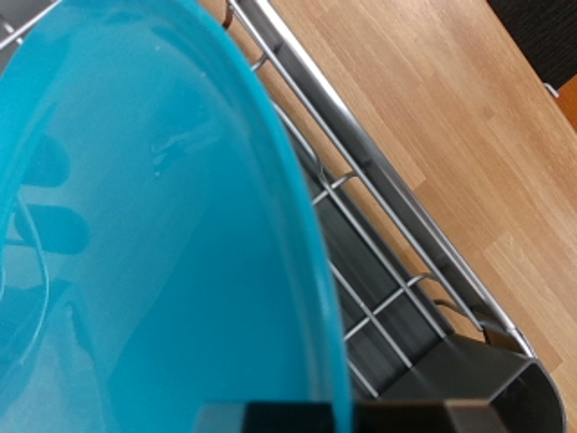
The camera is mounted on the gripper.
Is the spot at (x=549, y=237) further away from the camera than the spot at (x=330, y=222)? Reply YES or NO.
YES

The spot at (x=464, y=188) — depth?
Approx. 16.7 inches

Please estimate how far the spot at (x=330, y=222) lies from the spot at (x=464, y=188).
Approx. 4.6 inches

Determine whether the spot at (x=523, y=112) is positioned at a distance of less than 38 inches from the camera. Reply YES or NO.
YES

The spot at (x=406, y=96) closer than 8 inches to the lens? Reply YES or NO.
NO

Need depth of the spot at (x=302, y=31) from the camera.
Approx. 15.7 inches

